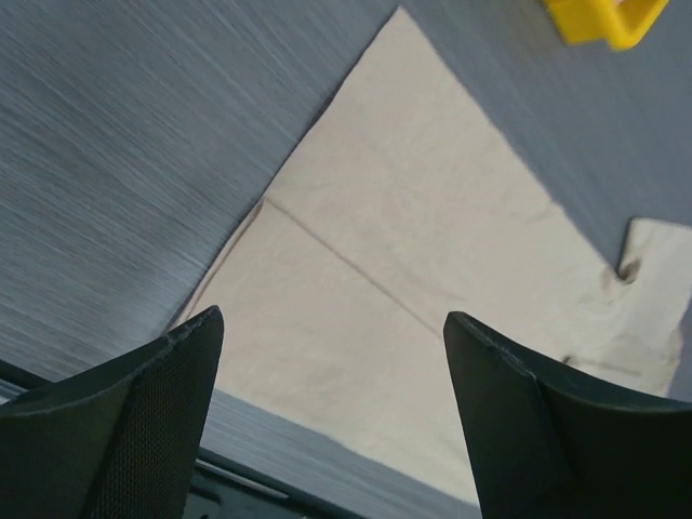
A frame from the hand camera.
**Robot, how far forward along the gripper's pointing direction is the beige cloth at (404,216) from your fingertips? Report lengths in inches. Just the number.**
7.2

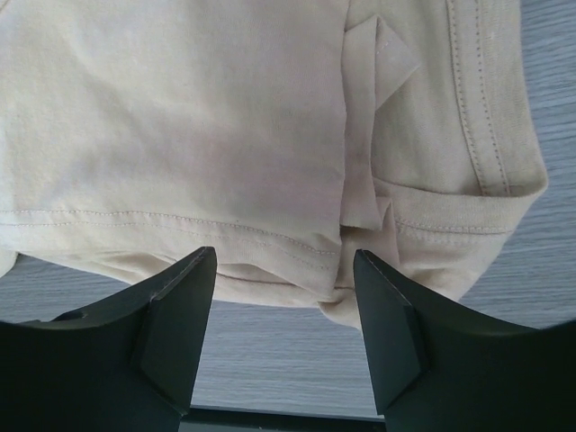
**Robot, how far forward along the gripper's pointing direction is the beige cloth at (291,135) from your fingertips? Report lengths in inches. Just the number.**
1.4

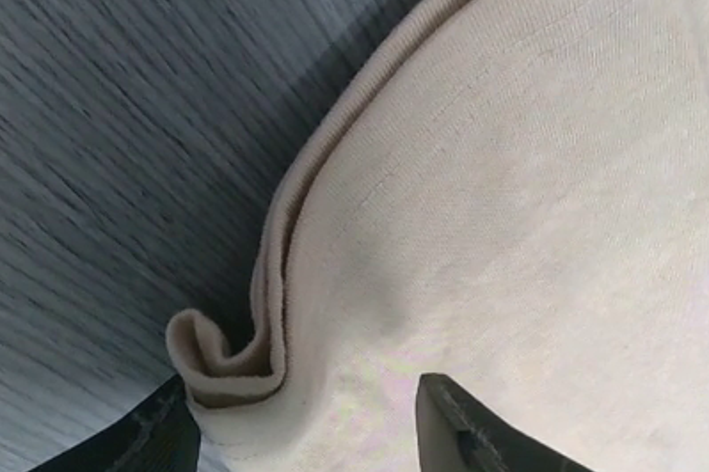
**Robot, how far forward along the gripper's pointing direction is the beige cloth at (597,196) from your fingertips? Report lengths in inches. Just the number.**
1.6

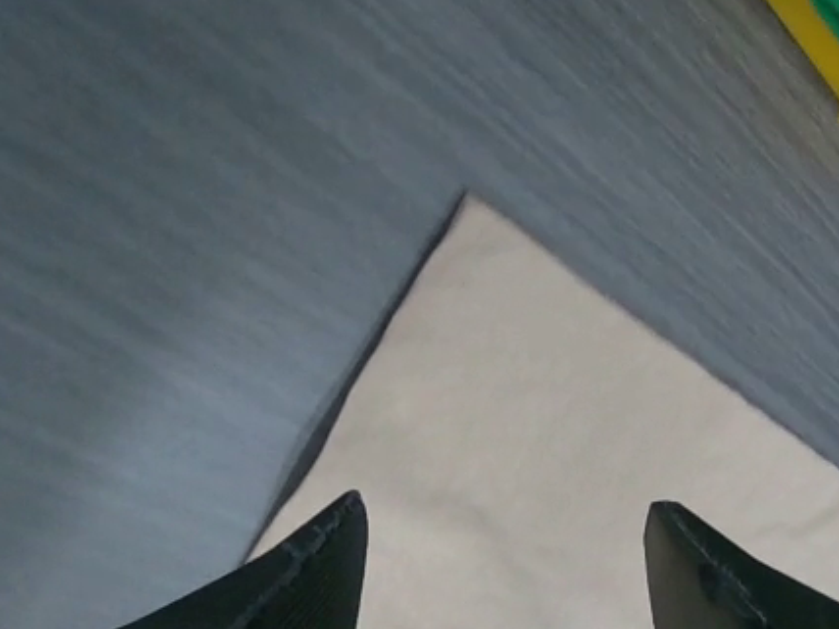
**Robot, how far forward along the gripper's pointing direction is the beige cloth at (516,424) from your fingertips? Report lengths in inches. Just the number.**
4.0

